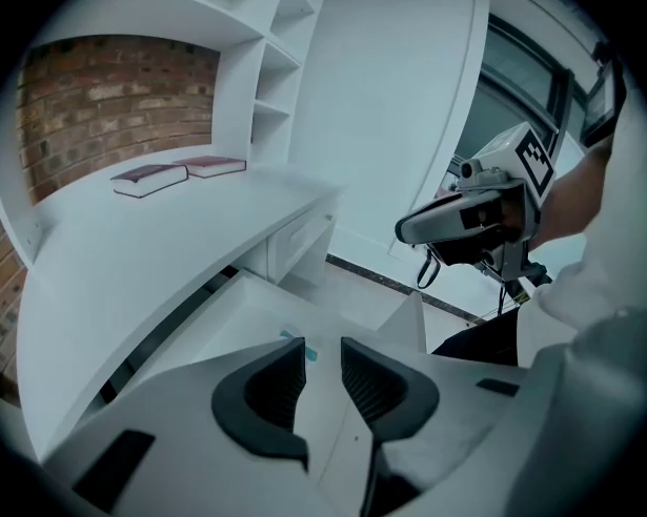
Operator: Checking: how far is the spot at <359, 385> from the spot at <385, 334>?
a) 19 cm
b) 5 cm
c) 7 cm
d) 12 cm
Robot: a)
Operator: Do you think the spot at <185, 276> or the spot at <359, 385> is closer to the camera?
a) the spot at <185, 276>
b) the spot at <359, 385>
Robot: b)
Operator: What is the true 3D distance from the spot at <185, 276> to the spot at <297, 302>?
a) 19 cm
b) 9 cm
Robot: a)
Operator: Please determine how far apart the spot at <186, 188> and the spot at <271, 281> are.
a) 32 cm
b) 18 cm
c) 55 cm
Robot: a)
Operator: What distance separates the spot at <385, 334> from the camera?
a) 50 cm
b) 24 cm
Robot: b)
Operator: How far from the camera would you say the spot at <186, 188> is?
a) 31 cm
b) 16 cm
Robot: a)
